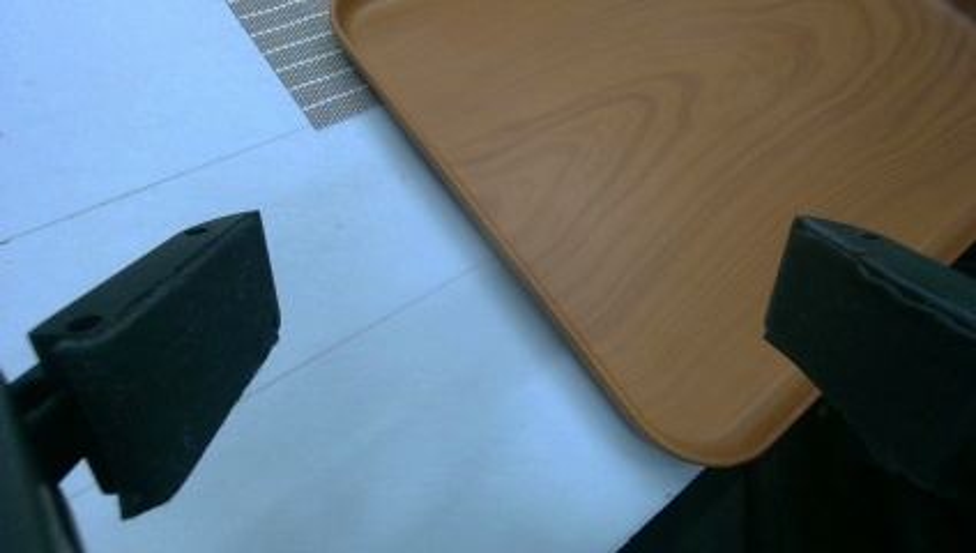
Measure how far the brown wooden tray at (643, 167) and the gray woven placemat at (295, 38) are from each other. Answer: 7 inches
